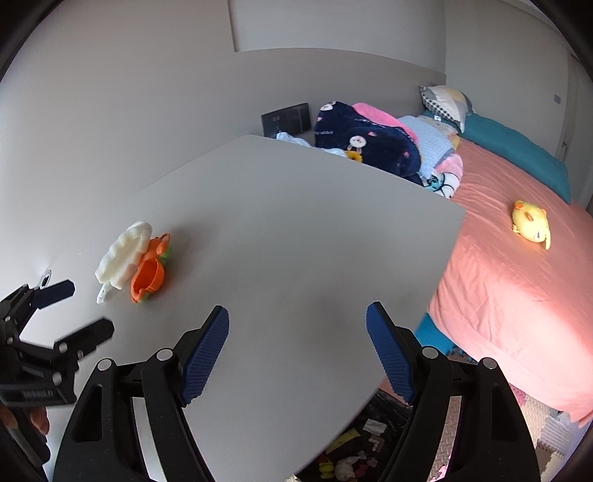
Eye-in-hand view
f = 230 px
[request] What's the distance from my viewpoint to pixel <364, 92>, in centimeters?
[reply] Roughly 74.1 cm from the viewpoint.
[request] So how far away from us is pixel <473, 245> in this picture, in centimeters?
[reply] About 55.5 cm from the camera.
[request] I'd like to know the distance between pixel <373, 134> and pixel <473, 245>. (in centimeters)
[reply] Estimated: 46.2 cm.
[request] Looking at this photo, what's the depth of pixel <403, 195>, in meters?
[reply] Approximately 0.279 m.
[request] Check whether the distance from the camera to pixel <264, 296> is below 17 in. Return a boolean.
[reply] true
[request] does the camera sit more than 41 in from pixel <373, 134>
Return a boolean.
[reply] false
